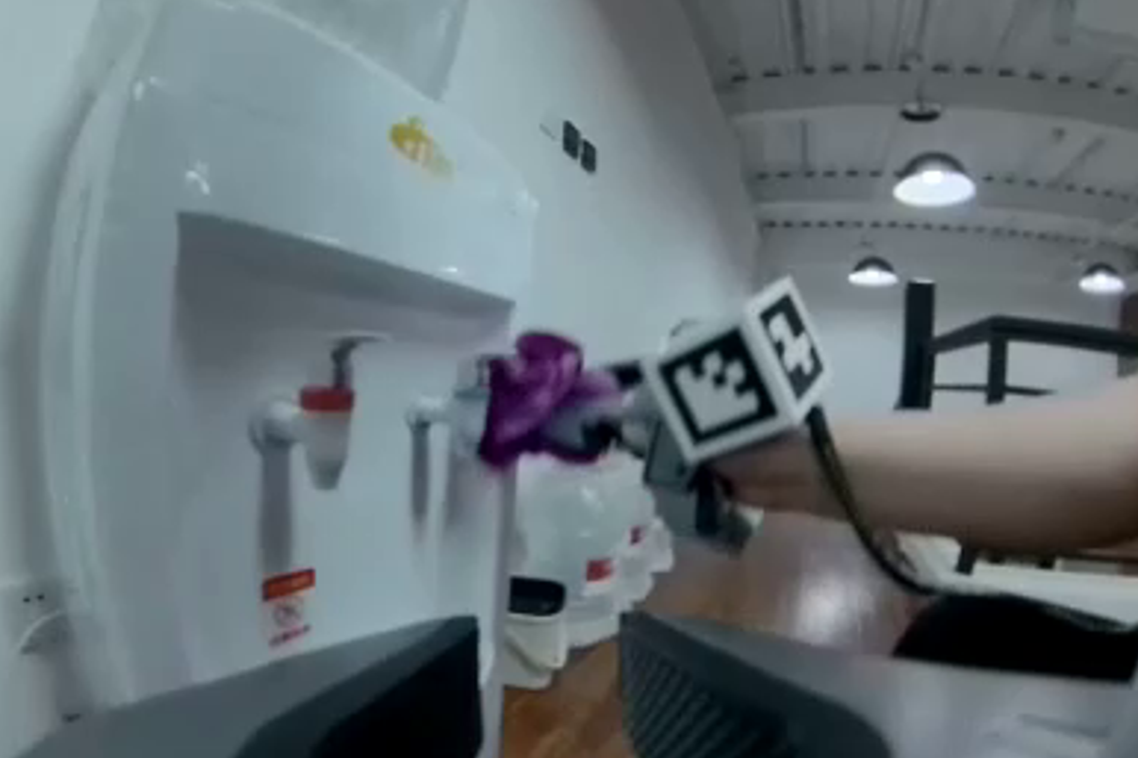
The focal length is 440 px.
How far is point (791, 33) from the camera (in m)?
2.117
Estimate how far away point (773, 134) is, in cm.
329.9
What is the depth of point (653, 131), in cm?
174.6
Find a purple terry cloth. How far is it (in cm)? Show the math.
Location: (540, 384)
Endpoints: (543, 453), (560, 336)
Size in pixels = √((560 - 543)² + (453 - 336)²) = 118 px
Physical size ≈ 8.8 cm
Distance from the camera = focal length × physical size / size in pixels = 440 × 8.8 / 118 = 32.8 cm
